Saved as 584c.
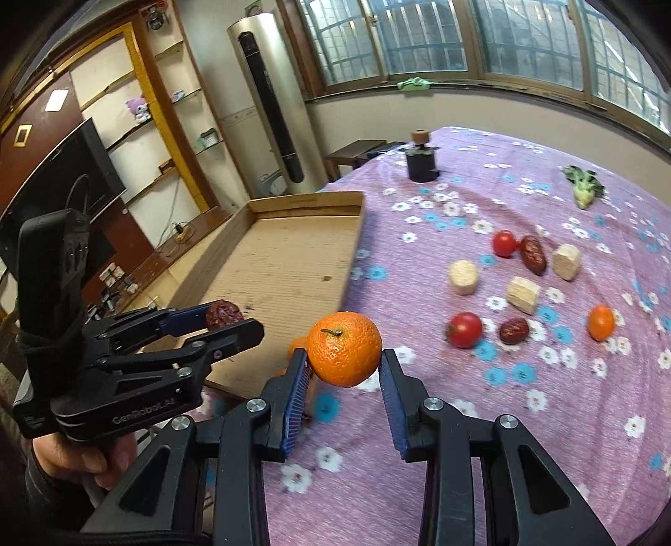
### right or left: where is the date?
right

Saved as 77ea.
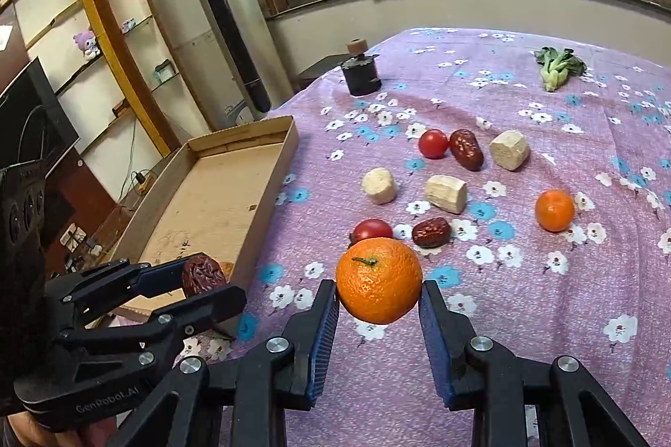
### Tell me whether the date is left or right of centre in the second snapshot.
right

